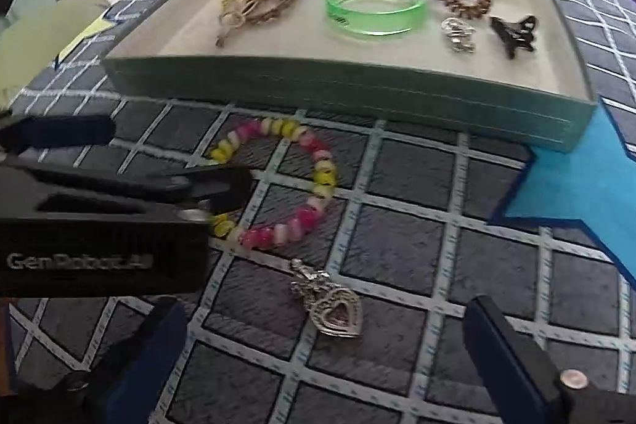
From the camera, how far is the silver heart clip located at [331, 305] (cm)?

13.4 cm

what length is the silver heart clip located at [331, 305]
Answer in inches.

1.2 in

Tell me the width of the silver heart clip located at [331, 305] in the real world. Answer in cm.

1.7 cm

